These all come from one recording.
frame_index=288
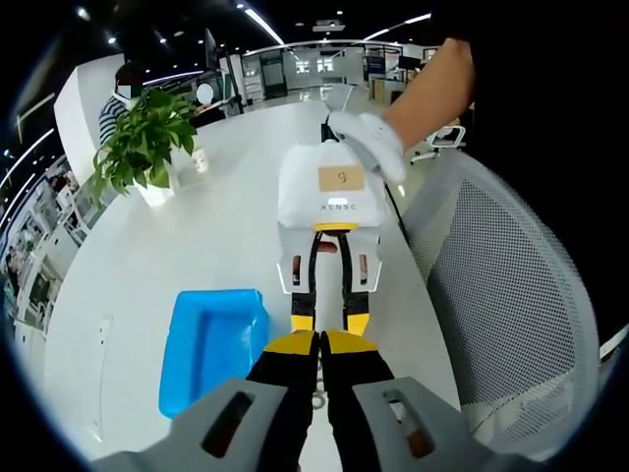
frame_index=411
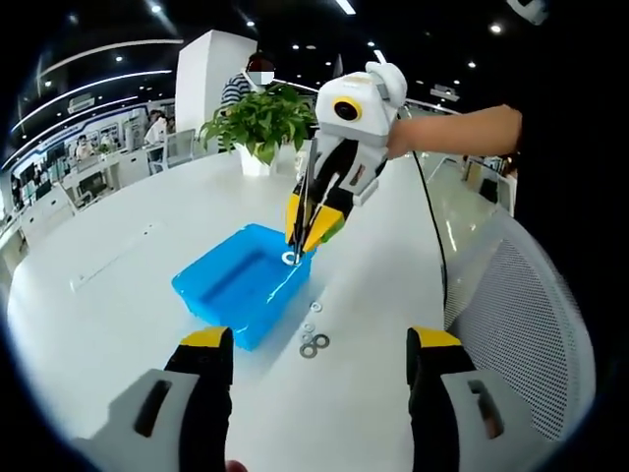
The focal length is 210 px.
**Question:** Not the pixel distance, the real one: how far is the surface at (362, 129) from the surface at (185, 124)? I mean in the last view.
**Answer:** Between the surface at (362, 129) and the surface at (185, 124), the distance is 376.6 centimeters.

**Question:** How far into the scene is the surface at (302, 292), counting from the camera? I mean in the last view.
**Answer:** The surface at (302, 292) sits 28.1 centimeters from the camera.

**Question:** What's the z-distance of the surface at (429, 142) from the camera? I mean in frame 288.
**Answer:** The surface at (429, 142) appears at a camera distance of 158.7 centimeters.

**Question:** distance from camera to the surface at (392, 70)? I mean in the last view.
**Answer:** Relative to the camera, the surface at (392, 70) sits at a depth of 13.9 centimeters.

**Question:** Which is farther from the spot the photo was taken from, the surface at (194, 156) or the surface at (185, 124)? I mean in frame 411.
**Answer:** Seen from the camera, of the surface at (194, 156) and the surface at (185, 124) the further one is the surface at (185, 124).

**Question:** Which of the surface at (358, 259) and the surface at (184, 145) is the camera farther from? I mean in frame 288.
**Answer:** Comparing the surface at (358, 259) with the surface at (184, 145), the object at greater depth is the surface at (184, 145).

